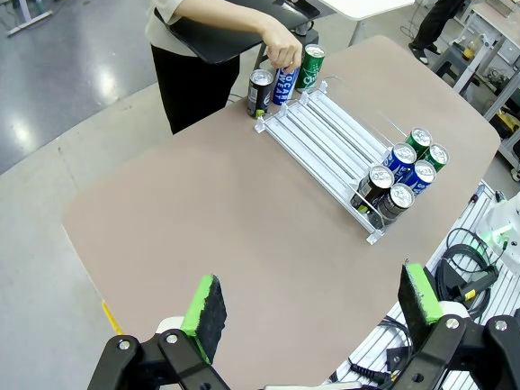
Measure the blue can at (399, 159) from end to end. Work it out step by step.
Physical size ≈ 6.3 cm
Opposite edges: (390, 169), (412, 147)
Apparent size = √((412 - 390)² + (169 - 147)²) = 31 px
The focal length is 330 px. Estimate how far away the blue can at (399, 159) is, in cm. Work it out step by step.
Distance = focal length × physical size / apparent size = 330 × 6.3 / 31 = 67.1 cm
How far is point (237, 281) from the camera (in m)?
0.58
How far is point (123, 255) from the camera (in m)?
0.56
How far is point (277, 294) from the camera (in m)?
0.58
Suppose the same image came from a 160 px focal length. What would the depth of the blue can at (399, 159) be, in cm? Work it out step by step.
Distance = focal length × physical size / apparent size = 160 × 6.3 / 31 = 32.5 cm
